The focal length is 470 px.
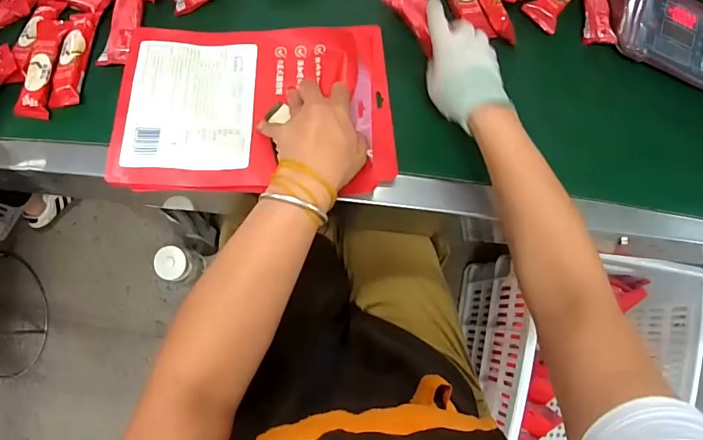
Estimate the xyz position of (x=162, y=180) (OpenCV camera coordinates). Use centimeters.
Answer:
(-20.2, -4.3, 47.8)

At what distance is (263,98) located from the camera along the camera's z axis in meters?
0.528

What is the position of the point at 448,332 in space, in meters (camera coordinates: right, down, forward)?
(0.124, 0.142, 0.580)

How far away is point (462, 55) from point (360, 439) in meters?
0.388

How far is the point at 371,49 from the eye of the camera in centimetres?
53.7

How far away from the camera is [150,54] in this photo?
0.505 metres

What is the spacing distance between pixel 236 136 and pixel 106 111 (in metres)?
0.172

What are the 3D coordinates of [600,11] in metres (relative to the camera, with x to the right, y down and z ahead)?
(0.372, -0.303, 0.578)

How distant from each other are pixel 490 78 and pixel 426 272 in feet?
0.873

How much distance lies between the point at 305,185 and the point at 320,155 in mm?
36

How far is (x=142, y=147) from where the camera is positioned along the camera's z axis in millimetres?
483

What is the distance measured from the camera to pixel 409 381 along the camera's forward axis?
1.598 ft

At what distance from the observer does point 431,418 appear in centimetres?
31.9

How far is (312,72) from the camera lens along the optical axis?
53.6cm

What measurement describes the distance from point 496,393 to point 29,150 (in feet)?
2.865

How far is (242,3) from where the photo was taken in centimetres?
55.8

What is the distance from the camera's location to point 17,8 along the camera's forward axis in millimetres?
495
